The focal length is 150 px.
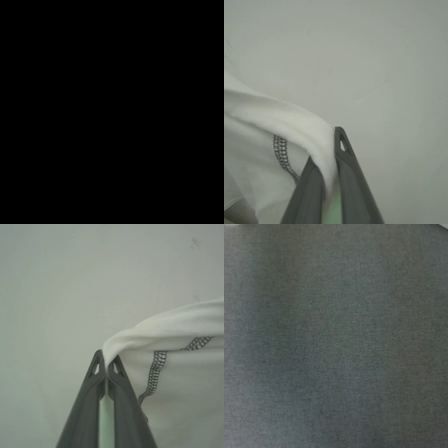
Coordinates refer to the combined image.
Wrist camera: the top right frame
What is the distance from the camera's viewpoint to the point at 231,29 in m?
0.26

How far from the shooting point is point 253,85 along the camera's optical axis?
277 mm

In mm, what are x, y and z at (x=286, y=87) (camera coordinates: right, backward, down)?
(-85, -266, -43)

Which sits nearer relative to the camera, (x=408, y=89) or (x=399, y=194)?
(x=408, y=89)

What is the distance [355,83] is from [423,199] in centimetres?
24.4

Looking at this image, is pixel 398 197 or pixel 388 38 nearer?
pixel 388 38

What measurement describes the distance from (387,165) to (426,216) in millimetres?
136

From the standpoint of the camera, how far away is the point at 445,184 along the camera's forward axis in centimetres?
26.2

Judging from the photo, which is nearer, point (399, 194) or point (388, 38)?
point (388, 38)

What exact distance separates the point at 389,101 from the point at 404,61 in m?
0.07

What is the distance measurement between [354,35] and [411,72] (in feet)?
0.34

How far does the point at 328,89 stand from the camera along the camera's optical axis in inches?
10.00

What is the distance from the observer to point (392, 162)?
269mm

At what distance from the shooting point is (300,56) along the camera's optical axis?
0.25 metres

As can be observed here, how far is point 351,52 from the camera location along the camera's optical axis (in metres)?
0.23

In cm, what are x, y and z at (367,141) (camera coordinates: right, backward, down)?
(5.5, -26.7, 5.1)

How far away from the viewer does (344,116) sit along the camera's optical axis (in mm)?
262

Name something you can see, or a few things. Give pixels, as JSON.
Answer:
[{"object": "garment", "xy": [228, 124]}]
